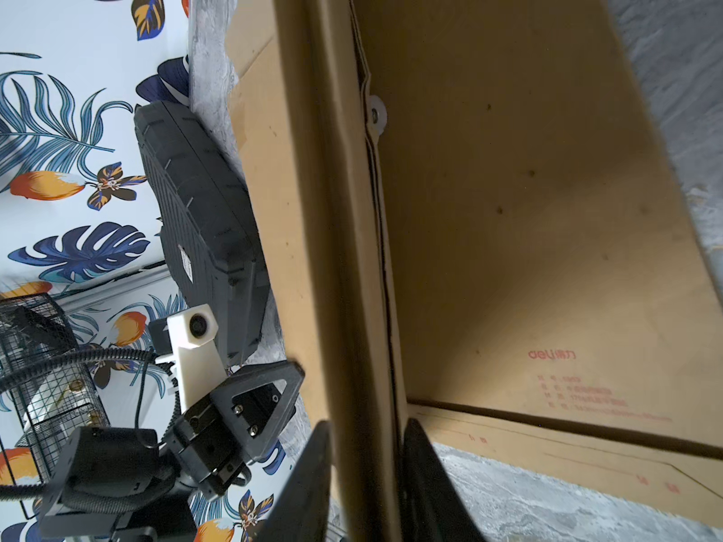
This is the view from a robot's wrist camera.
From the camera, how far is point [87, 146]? Approximately 0.494 m.
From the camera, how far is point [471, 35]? Approximately 0.145 m.
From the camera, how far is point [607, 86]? Approximately 0.116 m.
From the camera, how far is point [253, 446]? Approximately 0.267 m.
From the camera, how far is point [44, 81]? Approximately 0.392 m.
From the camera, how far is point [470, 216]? Approximately 0.179 m.
